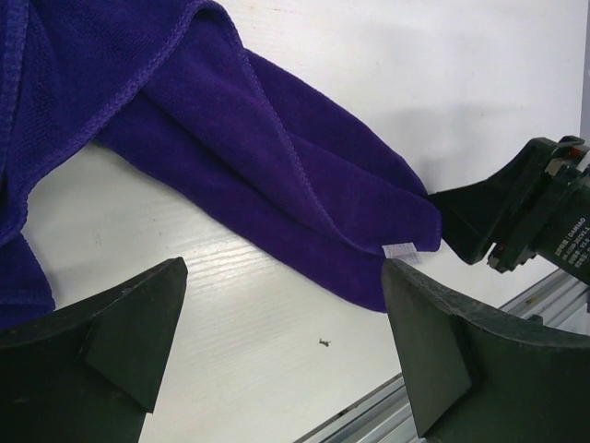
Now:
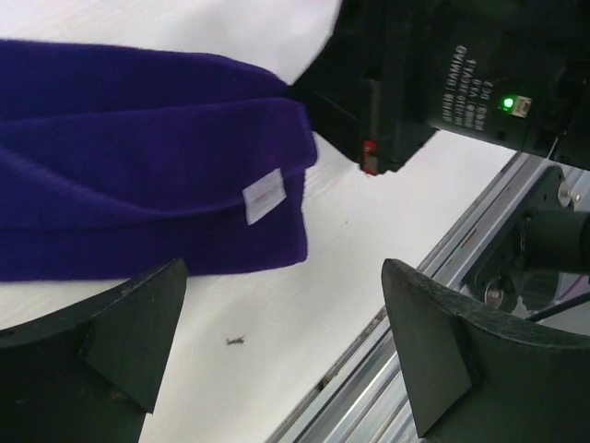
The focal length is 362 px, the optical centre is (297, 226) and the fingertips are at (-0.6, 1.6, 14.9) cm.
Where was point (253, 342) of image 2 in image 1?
[333, 349]
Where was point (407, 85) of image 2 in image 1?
[546, 226]
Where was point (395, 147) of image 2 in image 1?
[517, 257]
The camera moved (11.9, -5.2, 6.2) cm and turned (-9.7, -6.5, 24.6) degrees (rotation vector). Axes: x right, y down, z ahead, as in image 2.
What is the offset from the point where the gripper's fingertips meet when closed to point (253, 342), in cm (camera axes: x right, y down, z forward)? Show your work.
Match in image 1: (333, 349)
Lens distortion: small
With the camera's turn undone = (333, 349) rotated by (9.7, 6.5, -24.6) degrees = (407, 254)
Shift in x = 407 - 253 = 154 px
Pixels from centre = 407 - 297 = 110 px
Depth = (focal length * move right - pixels from centre * move ahead) / shift = (362 * 11.9 - 110 * 6.2) / 154 = (4307.8 - 682) / 154 = 3625.8 / 154 = 23.5 cm
Right of the camera = (x - centre x) * depth / focal length = (253 - 297) * 23.5 / 362 = -2.9 cm
Down from the camera = (y - centre y) * depth / focal length = (342 - 226) * 23.5 / 362 = 7.5 cm
From the fingertips = (right, down, depth) - fingertips = (-2.9, 7.5, 23.5) - (-0.6, 1.6, 14.9) = (-2.3, 5.9, 8.6) cm
Would the fingertips close on that exact spot? no
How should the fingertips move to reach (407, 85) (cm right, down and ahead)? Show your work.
Match in image 1: (546, 226)
Lens distortion: small
With the camera's turn undone = (546, 226) rotated by (9.7, 6.5, -24.6) degrees = (583, 35)
Shift in x = 583 - 407 = 176 px
Pixels from centre = 583 - 297 = 286 px
Depth = (focal length * move right - pixels from centre * move ahead) / shift = (362 * 11.9 - 286 * 6.2) / 176 = (4307.8 - 1773.2) / 176 = 2534.6 / 176 = 14.4 cm
Right of the camera = (x - centre x) * depth / focal length = (407 - 297) * 14.4 / 362 = 4.4 cm
Down from the camera = (y - centre y) * depth / focal length = (85 - 226) * 14.4 / 362 = -5.6 cm
From the fingertips = (right, down, depth) - fingertips = (4.4, -5.6, 14.4) - (-0.6, 1.6, 14.9) = (5.0, -7.2, -0.5) cm
Would the fingertips close on that exact spot? no
